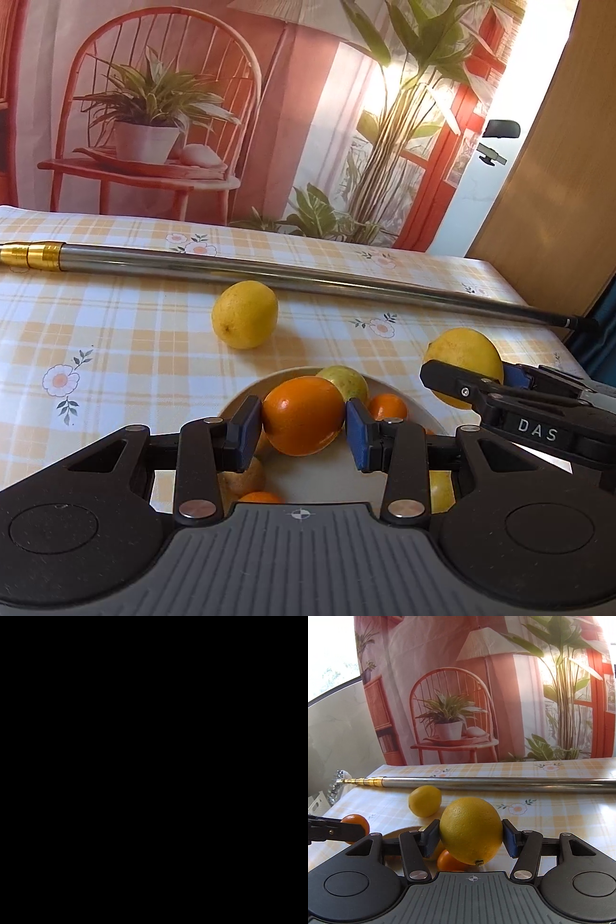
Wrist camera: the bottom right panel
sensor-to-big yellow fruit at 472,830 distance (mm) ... 114
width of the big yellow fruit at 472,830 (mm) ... 45
